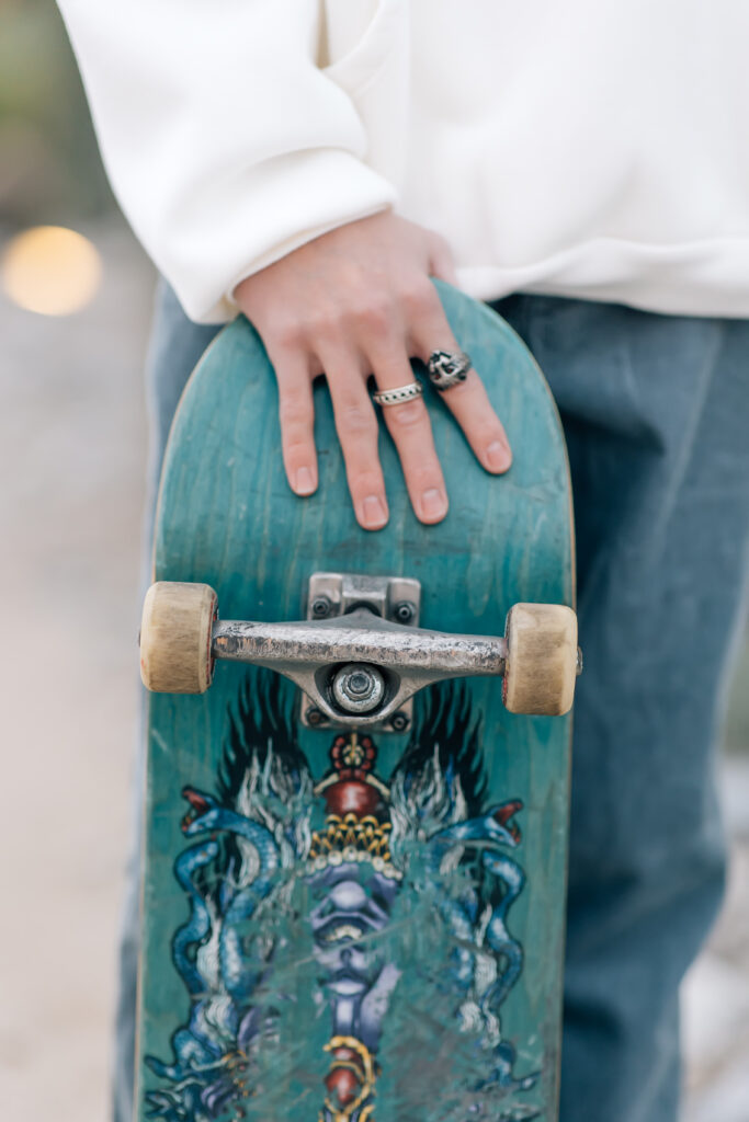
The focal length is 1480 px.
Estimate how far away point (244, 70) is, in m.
0.693
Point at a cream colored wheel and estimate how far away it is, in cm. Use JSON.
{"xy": [178, 638], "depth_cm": 68.9}
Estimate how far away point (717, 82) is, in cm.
74.8
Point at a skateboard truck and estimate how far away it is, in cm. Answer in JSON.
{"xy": [360, 651], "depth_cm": 69.7}
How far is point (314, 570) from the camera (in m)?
0.776
